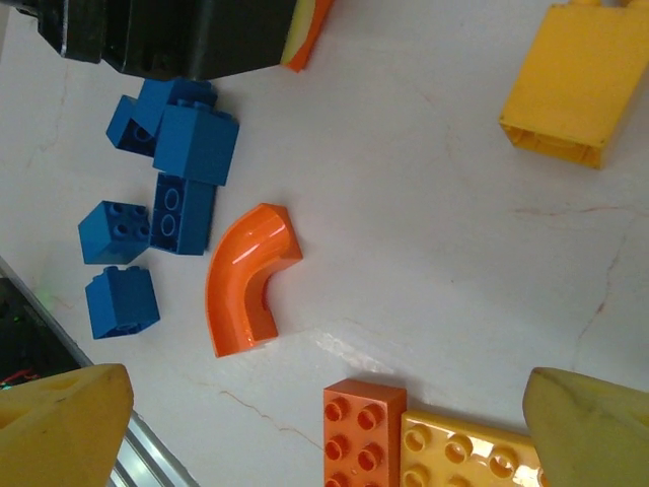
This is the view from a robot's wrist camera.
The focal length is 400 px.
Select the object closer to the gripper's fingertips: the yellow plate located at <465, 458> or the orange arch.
yellow plate
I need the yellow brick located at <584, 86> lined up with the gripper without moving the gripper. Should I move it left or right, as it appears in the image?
left
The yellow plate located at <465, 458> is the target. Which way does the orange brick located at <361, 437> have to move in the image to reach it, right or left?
right
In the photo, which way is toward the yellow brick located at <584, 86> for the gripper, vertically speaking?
up
